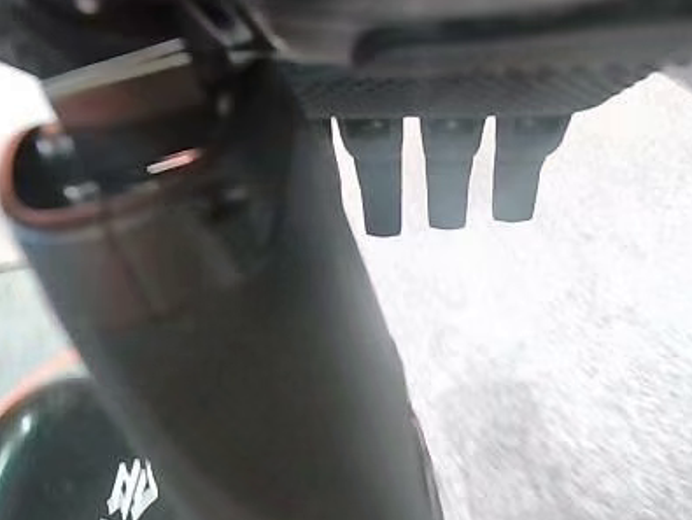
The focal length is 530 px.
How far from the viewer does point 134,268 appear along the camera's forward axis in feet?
0.194

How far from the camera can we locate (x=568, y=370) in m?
0.548

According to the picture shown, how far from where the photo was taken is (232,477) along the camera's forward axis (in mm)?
75

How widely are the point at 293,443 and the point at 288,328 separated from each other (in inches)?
0.71

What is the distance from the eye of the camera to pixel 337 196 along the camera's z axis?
0.070 metres

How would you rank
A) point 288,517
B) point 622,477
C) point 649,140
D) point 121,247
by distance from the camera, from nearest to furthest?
point 121,247 → point 288,517 → point 622,477 → point 649,140

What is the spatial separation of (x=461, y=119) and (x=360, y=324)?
4.0cm

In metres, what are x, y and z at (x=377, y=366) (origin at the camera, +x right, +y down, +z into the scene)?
(0.005, 0.016, 0.078)

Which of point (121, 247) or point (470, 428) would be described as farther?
point (470, 428)

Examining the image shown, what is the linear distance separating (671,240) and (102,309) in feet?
2.141

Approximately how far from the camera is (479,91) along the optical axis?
0.238 ft

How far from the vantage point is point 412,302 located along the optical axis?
66.1 cm

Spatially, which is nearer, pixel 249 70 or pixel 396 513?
pixel 249 70

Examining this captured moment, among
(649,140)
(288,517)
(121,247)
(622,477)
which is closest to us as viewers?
(121,247)

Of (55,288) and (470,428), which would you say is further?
(470,428)

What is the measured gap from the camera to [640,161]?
644mm

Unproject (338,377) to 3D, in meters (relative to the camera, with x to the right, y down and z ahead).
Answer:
(-0.001, 0.016, 0.074)

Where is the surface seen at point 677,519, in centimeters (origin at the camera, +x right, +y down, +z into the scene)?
(30.0, 23.5, 45.1)

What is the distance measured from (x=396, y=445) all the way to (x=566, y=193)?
649 millimetres

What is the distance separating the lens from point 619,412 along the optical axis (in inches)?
20.06

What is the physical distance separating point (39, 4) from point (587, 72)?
0.060 metres

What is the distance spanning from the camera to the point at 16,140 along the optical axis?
6.6 cm
